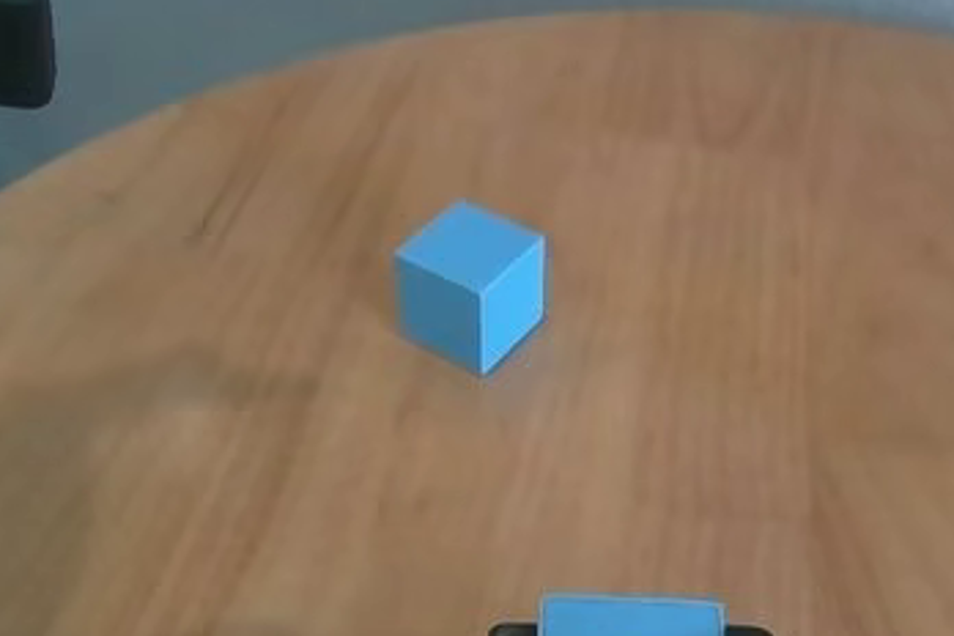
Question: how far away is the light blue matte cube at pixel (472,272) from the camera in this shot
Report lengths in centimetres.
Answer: Roughly 28.5 cm.

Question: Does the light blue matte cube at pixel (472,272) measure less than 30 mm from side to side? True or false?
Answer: false

